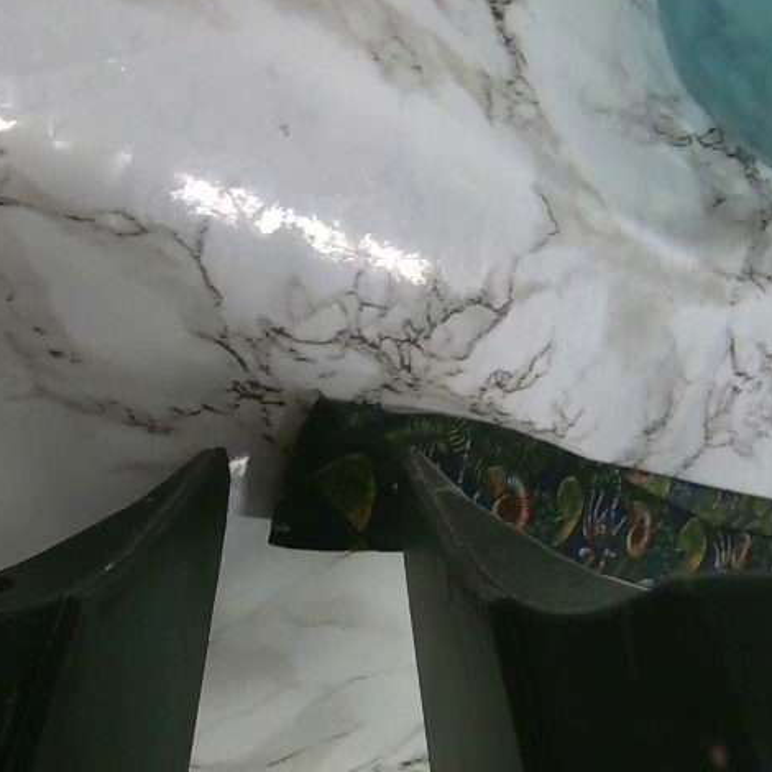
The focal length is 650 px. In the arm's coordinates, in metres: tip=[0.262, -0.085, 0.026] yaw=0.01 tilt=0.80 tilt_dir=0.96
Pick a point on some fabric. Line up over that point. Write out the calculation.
Fabric: at (639, 526)
Where the gripper would land: (301, 462)
Error right in the image ~ 0.143 m
Error up in the image ~ -0.056 m
Image right, in the arm's axes = (cos(yaw), sin(yaw)) = (cos(0.01), sin(0.01)) = (1.000, 0.010)
Image up, in the arm's axes = (-sin(yaw), cos(yaw)) = (-0.010, 1.000)
Move = error right * image right + error up * image up = 0.143 * (1.000, 0.010) + (-0.056) * (-0.010, 1.000) = (0.144, -0.055) m
New position = tip + move = (0.262, -0.085) + (0.144, -0.055) = (0.406, -0.140) m
Length of the move = sqrt(0.144**2 + (-0.055)**2) = 0.154 m
Lined up to begin with (within 0.02 m)? 0.154 >= 0.02, so no
